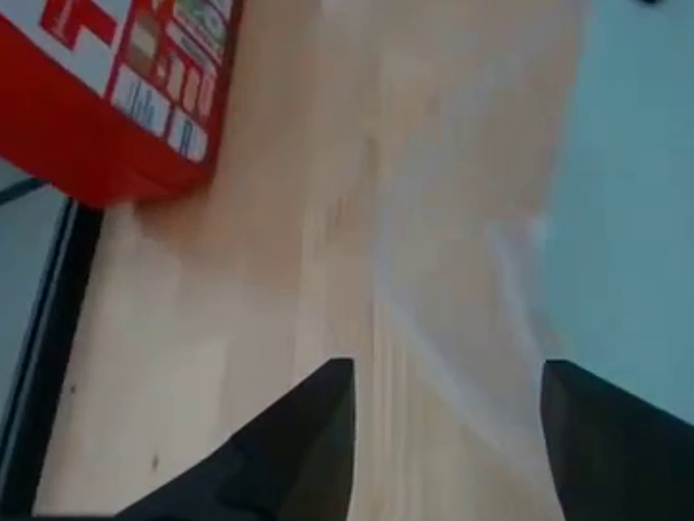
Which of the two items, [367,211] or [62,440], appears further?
[62,440]

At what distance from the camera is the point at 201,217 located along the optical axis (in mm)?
374

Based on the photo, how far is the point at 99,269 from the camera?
40.7 centimetres

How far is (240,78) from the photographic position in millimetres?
415

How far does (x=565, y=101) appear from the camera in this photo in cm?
26.9

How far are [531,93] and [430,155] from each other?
0.05 m

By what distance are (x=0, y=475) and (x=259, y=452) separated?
1.101ft

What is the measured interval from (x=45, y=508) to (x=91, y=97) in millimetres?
216

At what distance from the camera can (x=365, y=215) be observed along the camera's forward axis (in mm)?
305

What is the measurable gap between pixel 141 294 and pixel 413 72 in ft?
0.65

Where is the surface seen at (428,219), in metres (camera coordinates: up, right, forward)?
(0.019, 0.038, 0.283)

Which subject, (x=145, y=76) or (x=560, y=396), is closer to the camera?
(x=560, y=396)

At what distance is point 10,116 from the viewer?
0.32 meters

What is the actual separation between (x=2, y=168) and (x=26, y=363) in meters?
2.42

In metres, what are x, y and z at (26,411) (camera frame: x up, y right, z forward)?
(-0.085, -0.179, 0.359)

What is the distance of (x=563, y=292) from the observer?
0.23 m

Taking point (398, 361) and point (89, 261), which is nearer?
point (398, 361)

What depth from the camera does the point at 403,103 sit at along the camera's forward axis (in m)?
0.32

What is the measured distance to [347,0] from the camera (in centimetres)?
38.8

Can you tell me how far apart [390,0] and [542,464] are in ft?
0.90

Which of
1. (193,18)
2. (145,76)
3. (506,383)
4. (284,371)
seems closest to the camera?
(506,383)

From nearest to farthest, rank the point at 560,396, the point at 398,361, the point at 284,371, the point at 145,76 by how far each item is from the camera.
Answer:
the point at 560,396, the point at 398,361, the point at 284,371, the point at 145,76

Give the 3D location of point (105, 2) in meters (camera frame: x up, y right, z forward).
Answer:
(0.131, -0.122, 0.332)
